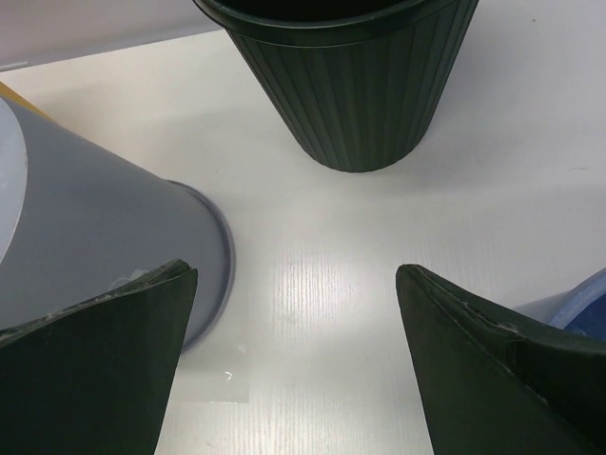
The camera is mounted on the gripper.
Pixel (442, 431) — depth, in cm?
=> About 10.4 centimetres.
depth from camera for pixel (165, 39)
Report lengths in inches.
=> 22.9 inches.
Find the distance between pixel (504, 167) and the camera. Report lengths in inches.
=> Somewhere near 17.1 inches.
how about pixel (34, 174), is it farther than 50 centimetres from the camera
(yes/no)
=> No
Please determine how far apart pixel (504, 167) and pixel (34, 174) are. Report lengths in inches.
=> roughly 17.9 inches
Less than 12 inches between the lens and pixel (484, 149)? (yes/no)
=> No
